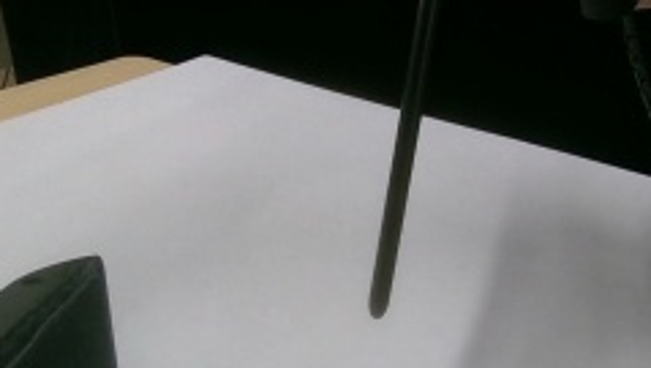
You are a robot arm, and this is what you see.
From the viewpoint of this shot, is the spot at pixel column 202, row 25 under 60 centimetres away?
no
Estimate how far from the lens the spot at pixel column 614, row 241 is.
40.2 centimetres
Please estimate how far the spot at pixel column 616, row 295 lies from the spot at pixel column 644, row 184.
19.4 centimetres
